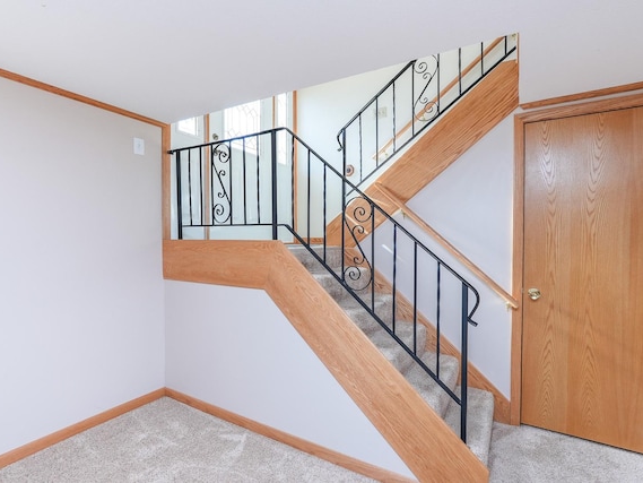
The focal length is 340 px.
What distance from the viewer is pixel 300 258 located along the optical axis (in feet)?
7.70

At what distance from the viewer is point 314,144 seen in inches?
166

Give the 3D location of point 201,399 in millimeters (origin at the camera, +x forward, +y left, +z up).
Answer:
(2575, 892, -1181)

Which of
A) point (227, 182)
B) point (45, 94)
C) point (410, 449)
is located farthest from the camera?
point (227, 182)

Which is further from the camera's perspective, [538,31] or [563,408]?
[563,408]

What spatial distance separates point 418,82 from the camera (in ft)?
11.8

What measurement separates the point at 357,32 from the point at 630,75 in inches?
60.6

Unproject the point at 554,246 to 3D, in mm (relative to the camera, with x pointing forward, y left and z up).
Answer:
(2197, -1518, -30)

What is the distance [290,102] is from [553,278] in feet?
11.4

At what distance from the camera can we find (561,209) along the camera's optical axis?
7.14 feet

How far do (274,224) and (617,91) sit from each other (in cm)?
220

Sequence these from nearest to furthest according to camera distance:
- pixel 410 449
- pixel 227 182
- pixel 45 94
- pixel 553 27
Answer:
pixel 553 27 → pixel 410 449 → pixel 45 94 → pixel 227 182

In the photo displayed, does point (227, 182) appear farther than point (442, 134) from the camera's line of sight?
Yes

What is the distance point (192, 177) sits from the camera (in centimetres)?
325

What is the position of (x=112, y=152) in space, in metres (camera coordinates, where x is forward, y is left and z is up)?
(2.46, 1.48, 0.63)

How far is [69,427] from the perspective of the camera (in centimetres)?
223

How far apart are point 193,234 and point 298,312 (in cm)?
172

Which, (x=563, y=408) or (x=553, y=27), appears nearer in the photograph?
(x=553, y=27)

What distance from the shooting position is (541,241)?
2238mm

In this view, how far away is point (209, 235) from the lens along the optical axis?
3.39 metres

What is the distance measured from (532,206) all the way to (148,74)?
2.49 meters

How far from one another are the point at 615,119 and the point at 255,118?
10.6ft

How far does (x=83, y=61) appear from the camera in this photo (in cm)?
178
